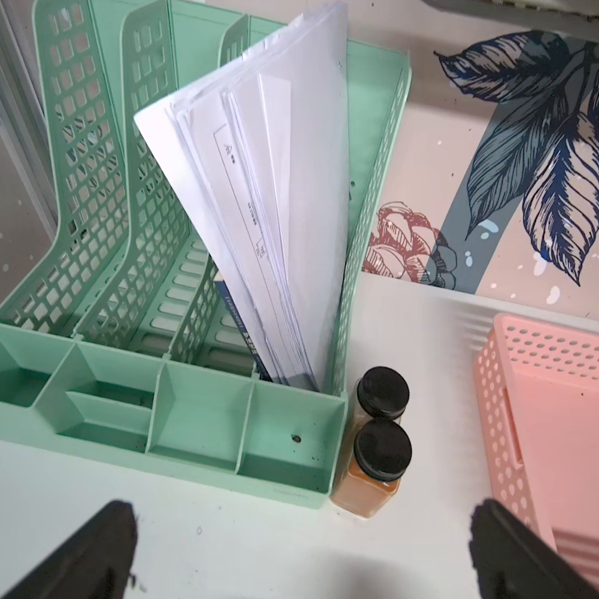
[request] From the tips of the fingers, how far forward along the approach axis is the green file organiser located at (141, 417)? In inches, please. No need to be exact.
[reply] 7
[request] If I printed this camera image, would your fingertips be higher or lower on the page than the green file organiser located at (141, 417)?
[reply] lower
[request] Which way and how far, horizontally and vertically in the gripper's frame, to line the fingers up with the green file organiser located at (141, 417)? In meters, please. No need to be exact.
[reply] left 0.15, down 0.14
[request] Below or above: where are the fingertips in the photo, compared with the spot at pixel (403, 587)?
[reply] above
